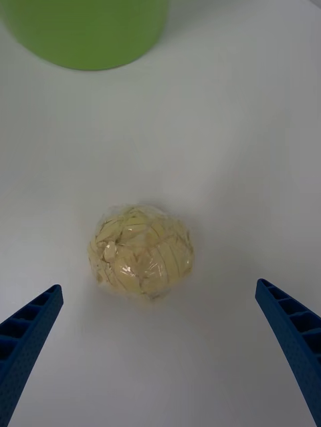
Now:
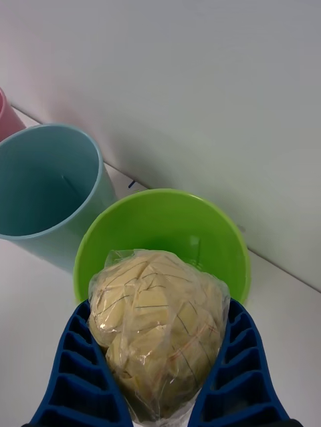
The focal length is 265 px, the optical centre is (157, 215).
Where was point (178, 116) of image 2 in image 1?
out of view
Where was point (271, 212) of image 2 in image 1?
out of view
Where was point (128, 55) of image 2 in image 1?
out of view
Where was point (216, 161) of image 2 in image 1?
out of view
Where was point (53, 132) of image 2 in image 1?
out of view
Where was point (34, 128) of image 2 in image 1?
out of view
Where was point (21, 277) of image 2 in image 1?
out of view
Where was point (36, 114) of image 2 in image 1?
out of view
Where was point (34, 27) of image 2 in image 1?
out of view
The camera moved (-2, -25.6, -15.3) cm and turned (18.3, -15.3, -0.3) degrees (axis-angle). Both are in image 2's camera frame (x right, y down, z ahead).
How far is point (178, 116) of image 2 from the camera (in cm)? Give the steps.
Same point in image 1: out of view, so can't triangulate
Depth by eye ≈ 33.9 cm
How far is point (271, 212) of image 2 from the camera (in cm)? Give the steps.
Same point in image 1: out of view, so can't triangulate
Depth by eye ≈ 36.1 cm
